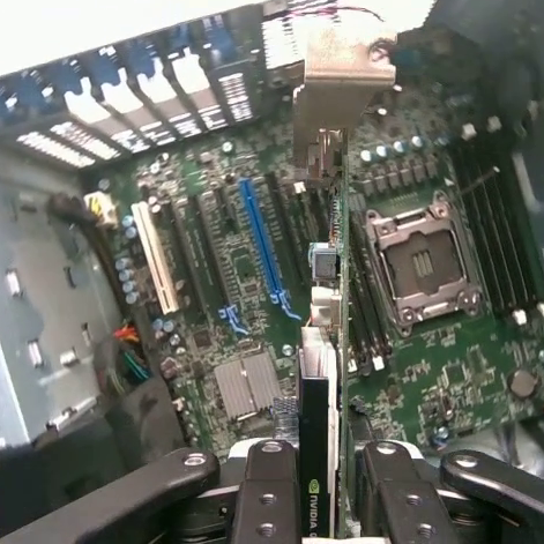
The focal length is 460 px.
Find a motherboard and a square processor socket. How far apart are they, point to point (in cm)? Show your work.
Motherboard: at (211, 225), depth ~ 35.4 cm
Square processor socket: at (424, 263), depth ~ 35.6 cm
Difference across the image ~ 16.9 cm
Depth difference = 35.6 - 35.4 = 0.2 cm
Distance = sqrt(difference across the image**2 + depth difference**2) = sqrt(16.9**2 + 0.2**2) = 16.9 cm
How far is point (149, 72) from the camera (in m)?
0.239
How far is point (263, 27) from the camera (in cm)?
25.4
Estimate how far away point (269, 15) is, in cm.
22.2
